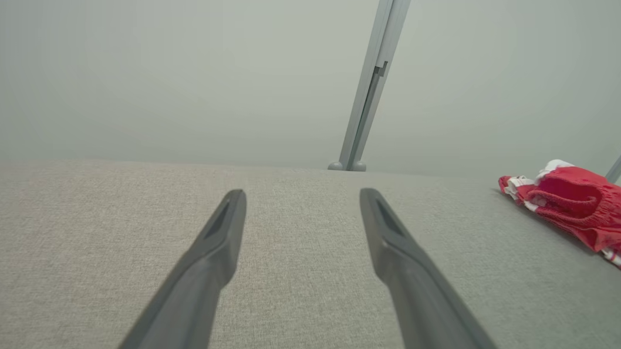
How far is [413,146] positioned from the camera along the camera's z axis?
2.574 feet

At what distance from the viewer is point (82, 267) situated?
0.21 metres

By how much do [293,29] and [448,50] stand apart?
0.37 metres

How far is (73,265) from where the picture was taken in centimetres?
21.1

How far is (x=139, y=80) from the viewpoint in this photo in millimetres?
555

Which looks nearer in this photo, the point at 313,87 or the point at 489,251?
the point at 489,251

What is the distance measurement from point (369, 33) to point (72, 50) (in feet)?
1.88

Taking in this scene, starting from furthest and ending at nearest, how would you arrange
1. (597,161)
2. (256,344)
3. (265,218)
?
1. (597,161)
2. (265,218)
3. (256,344)

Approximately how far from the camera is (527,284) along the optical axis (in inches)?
10.67

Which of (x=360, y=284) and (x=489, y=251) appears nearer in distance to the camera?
(x=360, y=284)

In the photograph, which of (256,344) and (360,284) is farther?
(360,284)

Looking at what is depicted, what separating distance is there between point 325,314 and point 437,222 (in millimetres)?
197

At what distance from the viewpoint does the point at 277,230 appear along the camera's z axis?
28.3 cm

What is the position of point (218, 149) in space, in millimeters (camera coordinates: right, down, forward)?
(-213, -58, 659)

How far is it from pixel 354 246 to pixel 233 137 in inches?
18.20

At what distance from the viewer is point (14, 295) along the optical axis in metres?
0.18

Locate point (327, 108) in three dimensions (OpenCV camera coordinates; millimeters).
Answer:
(39, -155, 670)

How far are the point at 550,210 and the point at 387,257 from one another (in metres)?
0.43

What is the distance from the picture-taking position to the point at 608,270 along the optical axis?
319mm

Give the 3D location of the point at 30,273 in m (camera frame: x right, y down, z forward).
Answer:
(-0.205, 0.073, 0.199)

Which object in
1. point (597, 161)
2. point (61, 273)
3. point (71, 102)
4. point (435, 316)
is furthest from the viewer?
point (597, 161)

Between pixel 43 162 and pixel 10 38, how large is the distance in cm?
32.7

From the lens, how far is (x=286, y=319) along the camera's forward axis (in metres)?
0.20
